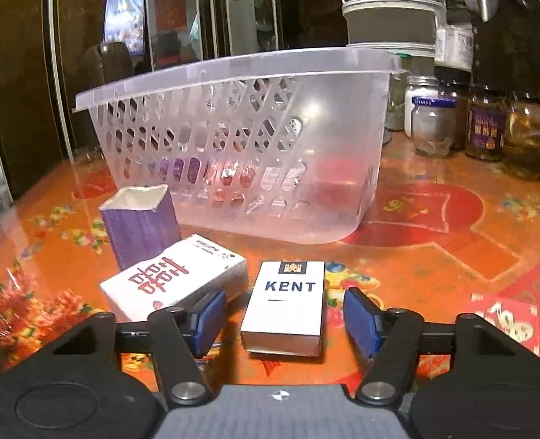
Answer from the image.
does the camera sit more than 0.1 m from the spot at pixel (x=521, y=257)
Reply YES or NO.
YES
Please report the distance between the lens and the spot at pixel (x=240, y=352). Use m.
The depth is 0.152 m.
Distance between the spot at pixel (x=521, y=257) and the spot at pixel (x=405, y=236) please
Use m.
Close to 0.095 m.
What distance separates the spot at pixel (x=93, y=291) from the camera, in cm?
The spot at pixel (x=93, y=291) sits about 20.6 cm away.
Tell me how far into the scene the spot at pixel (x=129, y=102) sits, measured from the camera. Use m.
About 0.221 m from the camera.
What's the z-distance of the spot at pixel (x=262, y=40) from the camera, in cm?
I'd estimate 121.2 cm.
